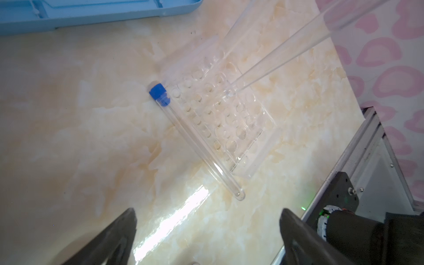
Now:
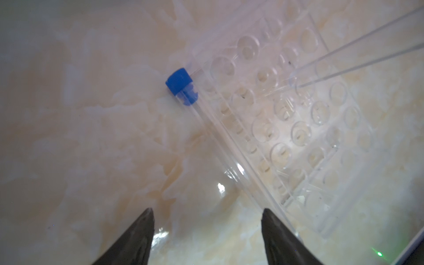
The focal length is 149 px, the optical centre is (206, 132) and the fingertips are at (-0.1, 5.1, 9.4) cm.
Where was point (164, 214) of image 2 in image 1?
[150, 180]
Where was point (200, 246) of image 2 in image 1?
[176, 202]
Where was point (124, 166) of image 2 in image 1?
[120, 147]
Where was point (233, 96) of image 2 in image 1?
[193, 101]
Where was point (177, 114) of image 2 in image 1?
[157, 112]
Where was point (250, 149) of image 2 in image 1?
[206, 134]
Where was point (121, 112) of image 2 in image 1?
[118, 111]
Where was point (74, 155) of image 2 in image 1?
[84, 141]
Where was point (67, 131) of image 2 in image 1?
[80, 124]
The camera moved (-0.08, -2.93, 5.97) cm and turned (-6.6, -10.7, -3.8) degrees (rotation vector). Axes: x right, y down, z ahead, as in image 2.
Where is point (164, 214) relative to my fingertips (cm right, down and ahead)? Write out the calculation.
In image 1: (150, 180)
Lens distortion: small
Without the rotation = (150, 180) rotated by (6.6, 10.7, 3.8) degrees = (179, 157)
Disparity in y = 157 - 214 = -57 px
Pixels from centre = 157 - 132 = 25 px
Depth = (focal length * move down - pixels from centre * move ahead) / disparity = (149 * (-2.93) - 25 * 5.97) / (-57) = (-436.57 - 149.25) / (-57) = -585.82 / (-57) = 10.3 cm
Right of the camera ≈ -2.9 cm
Down from the camera ≈ 5.4 cm
From the fingertips = (right, down, depth) - fingertips = (-2.9, 5.4, 10.3) - (-0.1, 5.1, 9.4) = (-2.8, 0.3, 0.9) cm
Between the fingers? maybe
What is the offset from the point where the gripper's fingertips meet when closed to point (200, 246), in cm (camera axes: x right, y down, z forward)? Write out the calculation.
In image 1: (176, 202)
Lens distortion: small
Without the rotation = (176, 202) rotated by (6.6, 10.7, 3.8) degrees = (201, 180)
Disparity in y = 180 - 246 = -66 px
Pixels from centre = 180 - 132 = 48 px
Depth = (focal length * move down - pixels from centre * move ahead) / disparity = (149 * (-2.93) - 48 * 5.97) / (-66) = (-436.57 - 286.56) / (-66) = -723.13 / (-66) = 11.0 cm
Right of the camera ≈ -0.5 cm
Down from the camera ≈ 7.9 cm
From the fingertips = (right, down, depth) - fingertips = (-0.5, 7.9, 11.0) - (-0.1, 5.1, 9.4) = (-0.4, 2.8, 1.6) cm
Between the fingers? no
